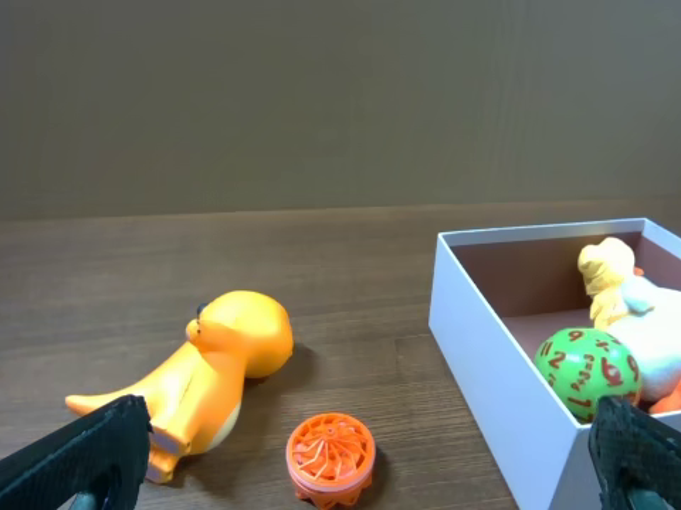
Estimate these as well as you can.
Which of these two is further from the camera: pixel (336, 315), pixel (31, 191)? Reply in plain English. It's pixel (31, 191).
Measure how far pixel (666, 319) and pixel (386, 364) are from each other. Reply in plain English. Somewhere around 0.200m.
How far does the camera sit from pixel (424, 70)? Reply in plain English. I'd say 0.557m.
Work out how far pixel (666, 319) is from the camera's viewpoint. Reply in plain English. It's about 0.292m away.
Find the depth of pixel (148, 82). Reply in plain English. Roughly 0.545m.
